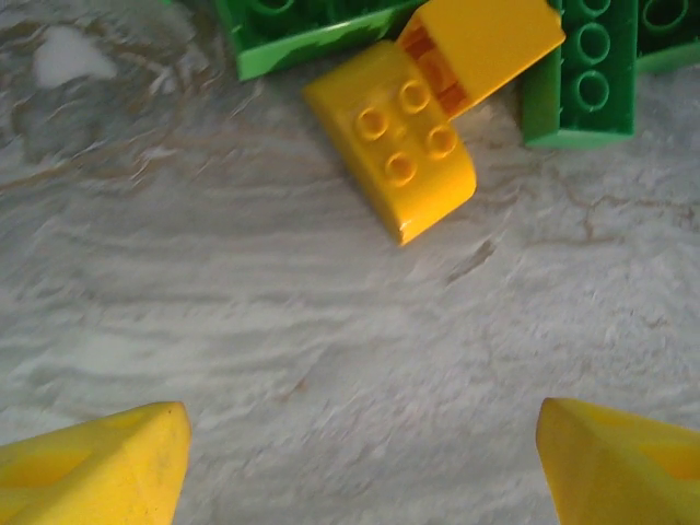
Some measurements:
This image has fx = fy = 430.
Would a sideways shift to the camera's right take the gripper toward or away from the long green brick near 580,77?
toward

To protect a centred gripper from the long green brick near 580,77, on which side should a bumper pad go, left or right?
right

